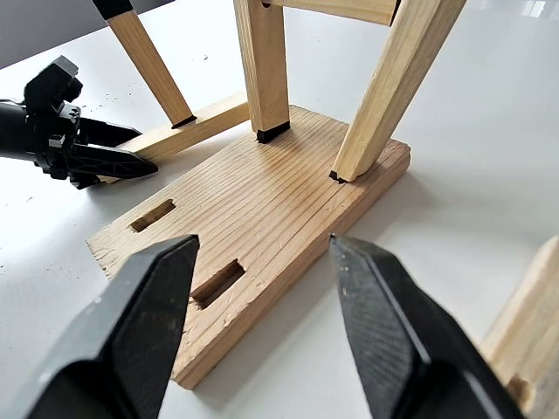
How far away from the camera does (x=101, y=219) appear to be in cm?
24.4

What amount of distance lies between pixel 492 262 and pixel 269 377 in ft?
0.515

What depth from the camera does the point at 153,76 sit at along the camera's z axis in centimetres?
24.4

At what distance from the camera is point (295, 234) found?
0.581ft

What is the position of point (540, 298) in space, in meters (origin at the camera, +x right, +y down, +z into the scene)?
(0.143, 0.039, 0.140)

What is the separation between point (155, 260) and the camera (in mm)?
72

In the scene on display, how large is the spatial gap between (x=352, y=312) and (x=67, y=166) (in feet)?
0.911

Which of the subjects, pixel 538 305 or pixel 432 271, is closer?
pixel 538 305

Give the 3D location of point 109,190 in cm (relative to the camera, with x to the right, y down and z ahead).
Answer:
(-16.4, -3.4, 26.6)

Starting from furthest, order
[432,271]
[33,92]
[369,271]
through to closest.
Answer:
[33,92]
[432,271]
[369,271]

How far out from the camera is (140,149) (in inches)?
10.50

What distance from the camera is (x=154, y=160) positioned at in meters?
0.277

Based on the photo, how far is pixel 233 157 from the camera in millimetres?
237

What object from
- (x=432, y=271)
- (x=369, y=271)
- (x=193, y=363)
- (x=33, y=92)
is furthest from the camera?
(x=33, y=92)

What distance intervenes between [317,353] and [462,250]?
119 millimetres

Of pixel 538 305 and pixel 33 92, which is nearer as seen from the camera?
pixel 538 305

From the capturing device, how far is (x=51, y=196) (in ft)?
0.889

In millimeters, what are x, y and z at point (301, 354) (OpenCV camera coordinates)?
(17, 75, 154)

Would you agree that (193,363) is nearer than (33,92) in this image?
Yes

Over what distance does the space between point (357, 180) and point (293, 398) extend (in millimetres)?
148

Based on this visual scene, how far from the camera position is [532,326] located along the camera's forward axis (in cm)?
13.4

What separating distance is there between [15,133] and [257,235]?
229 millimetres

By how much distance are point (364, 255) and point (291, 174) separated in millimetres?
147
